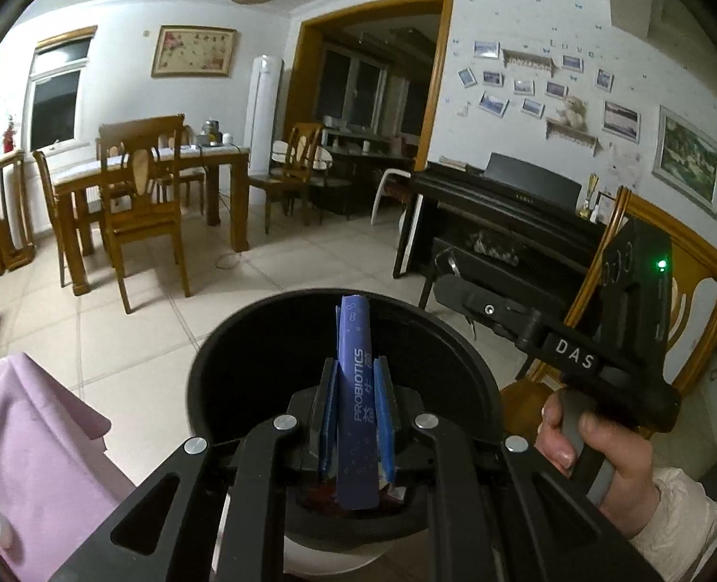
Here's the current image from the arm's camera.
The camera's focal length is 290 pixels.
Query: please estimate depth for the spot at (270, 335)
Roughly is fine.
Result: I'd say 0.3 metres.
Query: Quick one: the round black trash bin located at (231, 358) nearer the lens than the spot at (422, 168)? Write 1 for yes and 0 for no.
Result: 1
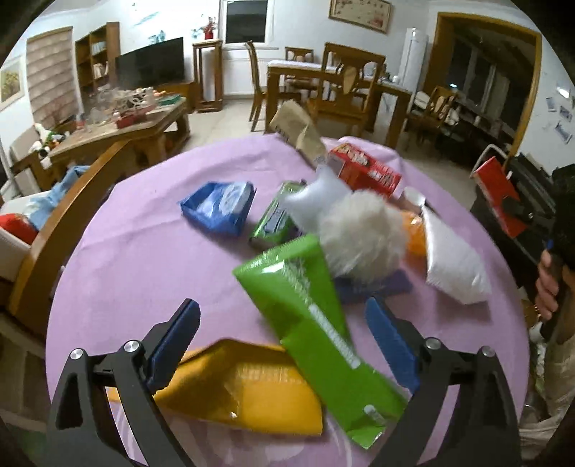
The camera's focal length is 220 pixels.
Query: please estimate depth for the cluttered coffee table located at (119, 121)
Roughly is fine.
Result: I'd say 1.2 metres.
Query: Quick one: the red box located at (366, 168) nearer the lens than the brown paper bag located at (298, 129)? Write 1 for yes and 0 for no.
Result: 1
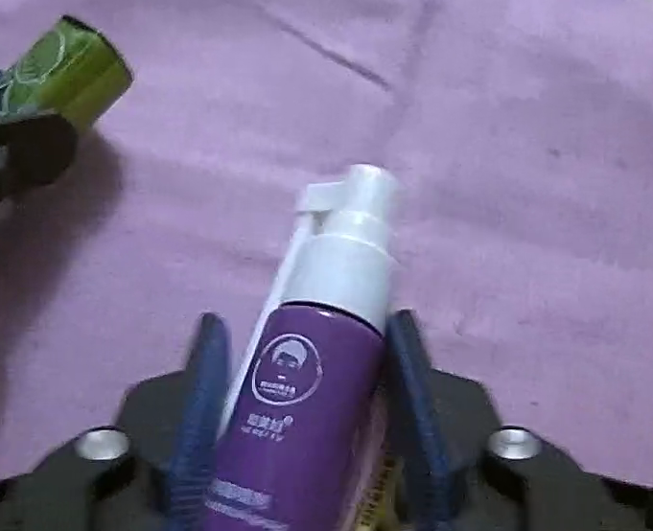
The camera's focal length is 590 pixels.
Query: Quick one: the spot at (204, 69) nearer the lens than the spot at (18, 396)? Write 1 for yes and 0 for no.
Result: 0
